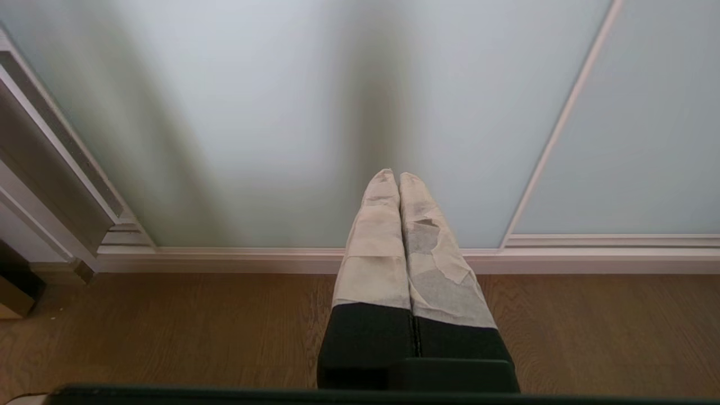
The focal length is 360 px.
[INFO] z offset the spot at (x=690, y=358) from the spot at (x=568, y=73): 27.5 centimetres
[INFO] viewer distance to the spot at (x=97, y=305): 83.3 centimetres
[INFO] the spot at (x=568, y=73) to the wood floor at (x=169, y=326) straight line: 91.7 centimetres
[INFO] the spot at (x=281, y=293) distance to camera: 87.0 centimetres
